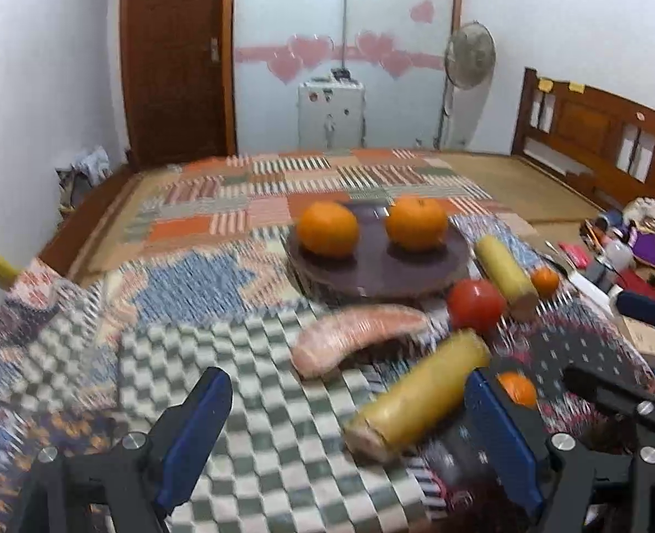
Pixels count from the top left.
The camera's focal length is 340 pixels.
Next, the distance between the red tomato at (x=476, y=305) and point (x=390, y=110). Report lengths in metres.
2.216 m

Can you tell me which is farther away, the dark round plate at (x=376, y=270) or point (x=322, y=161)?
point (x=322, y=161)

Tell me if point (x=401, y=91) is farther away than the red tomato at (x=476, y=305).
yep

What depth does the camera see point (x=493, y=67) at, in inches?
64.5 in

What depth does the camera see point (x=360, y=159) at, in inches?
51.3 in

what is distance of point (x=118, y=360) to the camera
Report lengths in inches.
9.5 in

